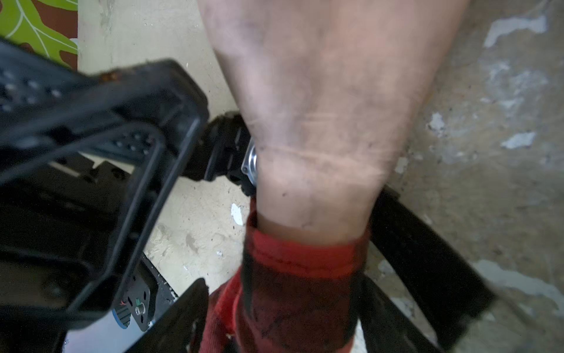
**Question:** Give the depth of the surface at (133, 295) relative to the camera. Roughly is fine.
**Answer:** 26cm.

**Question:** the depth at the surface at (505, 181)? Roughly is fine.
**Answer:** 8cm.

**Question:** distance from the surface at (469, 122) to the surface at (189, 39)? Roughly is fine.
**Answer:** 21cm.

